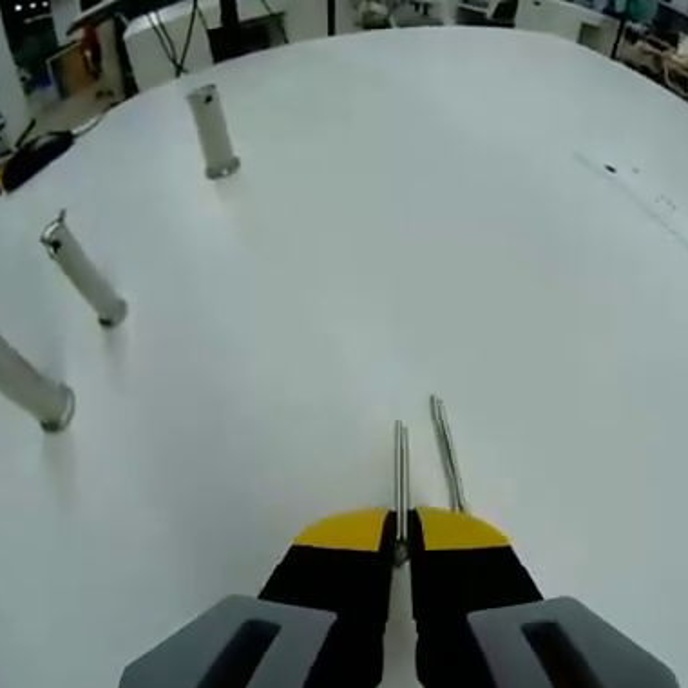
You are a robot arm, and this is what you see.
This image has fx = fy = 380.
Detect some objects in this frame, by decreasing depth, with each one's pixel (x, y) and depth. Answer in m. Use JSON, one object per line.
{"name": "metal cylinder", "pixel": [205, 104], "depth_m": 0.179}
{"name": "metal cylinder", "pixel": [111, 308], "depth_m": 0.152}

